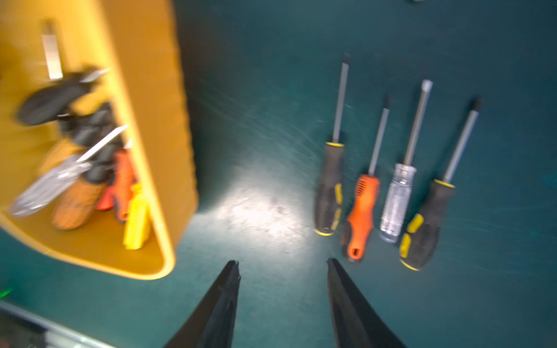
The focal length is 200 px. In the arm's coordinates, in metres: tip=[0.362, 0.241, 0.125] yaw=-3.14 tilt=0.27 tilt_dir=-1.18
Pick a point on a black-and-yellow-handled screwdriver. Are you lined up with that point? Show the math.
Black-and-yellow-handled screwdriver: pixel (329, 191)
Going straight down, the gripper lands at: (289, 195)
Gap right in the image ≈ 0.038 m
Gap up in the image ≈ 0.014 m
Image right, in the arm's axes = (cos(yaw), sin(yaw)) = (cos(-3.14), sin(-3.14)) = (-1.000, -0.002)
Image up, in the arm's axes = (-sin(yaw), cos(yaw)) = (0.002, -1.000)
Move = gap right × image right + gap up × image up = 0.038 × (-1.000, -0.002) + 0.014 × (0.002, -1.000) = (-0.038, -0.014) m
Target = tip + move = (0.362, 0.241) + (-0.038, -0.014) = (0.324, 0.227) m
Distance to move = √((-0.038)² + (-0.014)²) = 0.040 m
Lined up (within 0.02 m)? 0.040 ≥ 0.02, so no
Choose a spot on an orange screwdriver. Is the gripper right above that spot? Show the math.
Orange screwdriver: pixel (358, 226)
Going straight down, the gripper lands at: (289, 195)
Gap right in the image ≈ 0.069 m
Gap up in the image ≈ -0.022 m
Image right, in the arm's axes = (cos(yaw), sin(yaw)) = (cos(-3.14), sin(-3.14)) = (-1.000, -0.002)
Image up, in the arm's axes = (-sin(yaw), cos(yaw)) = (0.002, -1.000)
Move = gap right × image right + gap up × image up = 0.069 × (-1.000, -0.002) + (-0.022) × (0.002, -1.000) = (-0.069, 0.022) m
Target = tip + move = (0.362, 0.241) + (-0.069, 0.022) = (0.293, 0.263) m
Distance to move = √((-0.069)² + 0.022²) = 0.072 m
Lined up (within 0.02 m)? 0.072 ≥ 0.02, so no
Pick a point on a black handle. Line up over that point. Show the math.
Black handle: pixel (47, 103)
Going straight down, the gripper lands at: (289, 195)
Gap right in the image ≈ -0.193 m
Gap up in the image ≈ 0.083 m
Image right, in the arm's axes = (cos(yaw), sin(yaw)) = (cos(-3.14), sin(-3.14)) = (-1.000, -0.002)
Image up, in the arm's axes = (-sin(yaw), cos(yaw)) = (0.002, -1.000)
Move = gap right × image right + gap up × image up = -0.193 × (-1.000, -0.002) + 0.083 × (0.002, -1.000) = (0.193, -0.083) m
Target = tip + move = (0.362, 0.241) + (0.193, -0.083) = (0.555, 0.158) m
Distance to move = √(0.193² + (-0.083)²) = 0.210 m
Lined up to begin with (within 0.02 m)? 0.210 ≥ 0.02, so no
